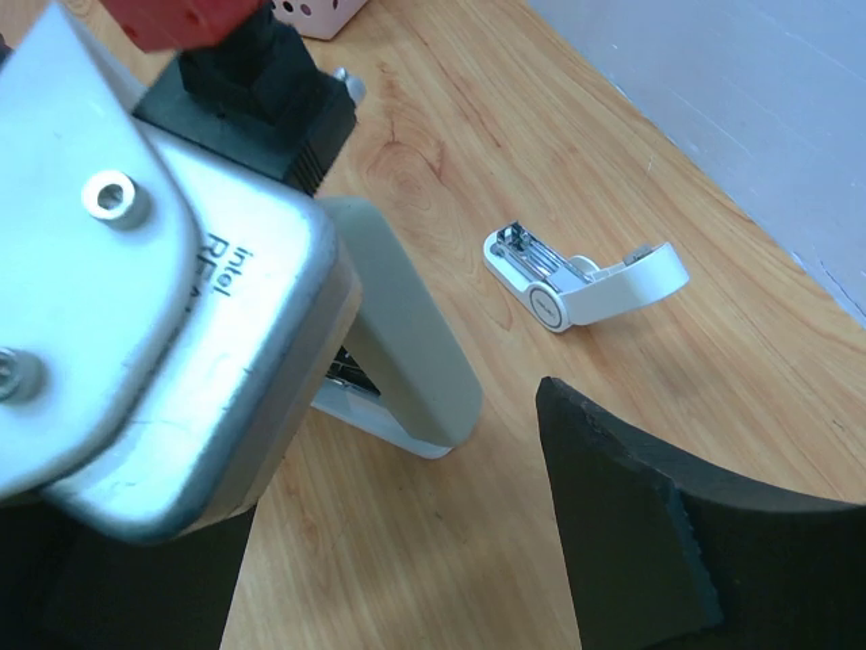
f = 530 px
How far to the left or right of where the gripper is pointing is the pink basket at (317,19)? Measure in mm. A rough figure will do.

75 mm left.

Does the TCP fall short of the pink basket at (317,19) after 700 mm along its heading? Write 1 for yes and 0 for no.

0

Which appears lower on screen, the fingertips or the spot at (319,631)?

The spot at (319,631).

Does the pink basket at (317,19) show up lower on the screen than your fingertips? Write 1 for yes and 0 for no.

0.

